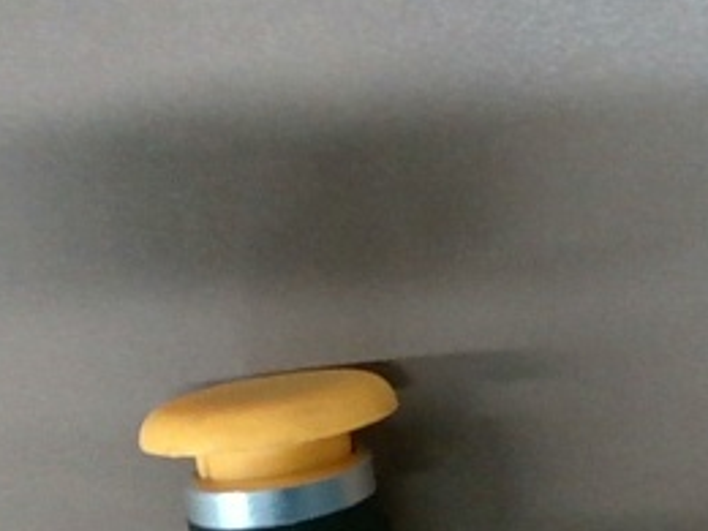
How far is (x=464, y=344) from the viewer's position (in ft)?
0.54

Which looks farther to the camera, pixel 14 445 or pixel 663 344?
pixel 14 445

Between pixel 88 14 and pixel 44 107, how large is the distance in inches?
0.64

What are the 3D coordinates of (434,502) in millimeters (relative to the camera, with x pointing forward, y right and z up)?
(172, 13, -39)

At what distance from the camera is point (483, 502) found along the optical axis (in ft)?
0.56

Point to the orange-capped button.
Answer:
(273, 456)

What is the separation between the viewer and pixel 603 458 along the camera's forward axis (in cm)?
16.5

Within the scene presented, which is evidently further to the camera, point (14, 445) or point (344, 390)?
point (14, 445)

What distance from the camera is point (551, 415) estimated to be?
16.5cm

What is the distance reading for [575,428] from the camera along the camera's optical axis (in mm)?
165

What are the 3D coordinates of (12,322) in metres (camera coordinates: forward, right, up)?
(0.177, -0.057, -0.010)

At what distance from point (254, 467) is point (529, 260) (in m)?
0.05

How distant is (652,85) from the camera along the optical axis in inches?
5.98

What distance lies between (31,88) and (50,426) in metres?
0.06

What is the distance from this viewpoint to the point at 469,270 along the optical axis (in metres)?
0.16

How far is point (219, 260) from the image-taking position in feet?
0.55

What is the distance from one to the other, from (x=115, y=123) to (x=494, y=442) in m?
0.08
